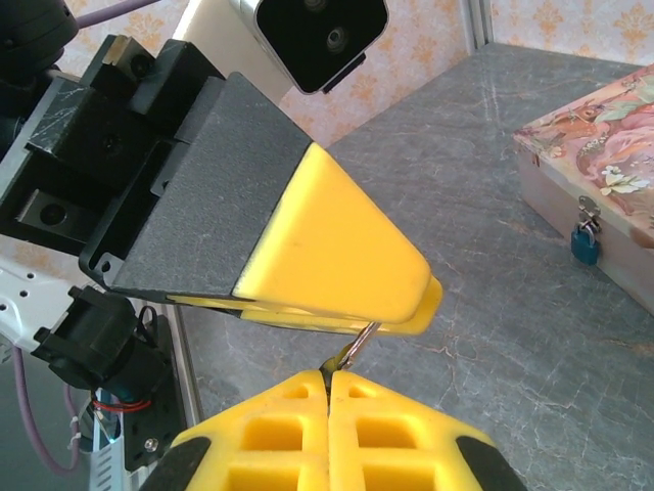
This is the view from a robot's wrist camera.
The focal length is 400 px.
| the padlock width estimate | 2.3 cm |
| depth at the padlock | 34.5 cm |
